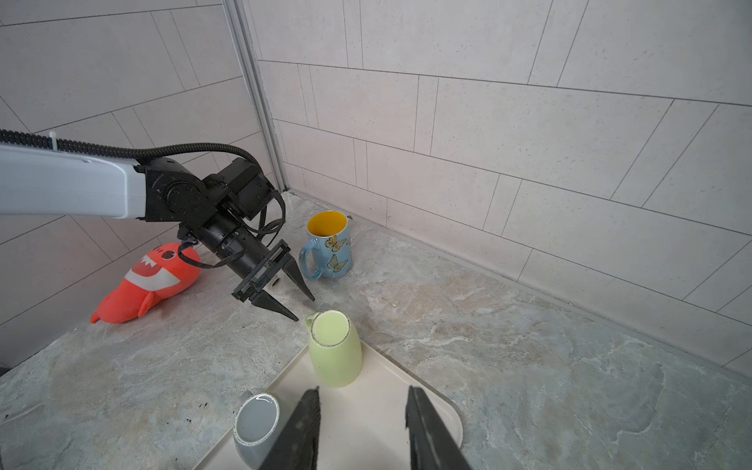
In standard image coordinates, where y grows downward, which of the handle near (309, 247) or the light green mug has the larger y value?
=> the light green mug
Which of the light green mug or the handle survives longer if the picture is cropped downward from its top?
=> the light green mug
